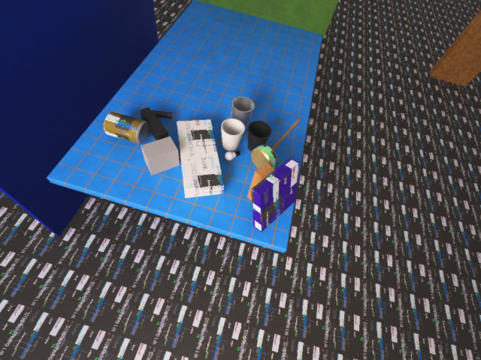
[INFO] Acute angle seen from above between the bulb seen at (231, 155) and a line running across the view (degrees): 25
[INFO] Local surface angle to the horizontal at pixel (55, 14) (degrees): 90
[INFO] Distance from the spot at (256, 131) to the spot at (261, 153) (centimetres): 13
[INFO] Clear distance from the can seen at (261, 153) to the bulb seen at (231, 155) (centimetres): 4
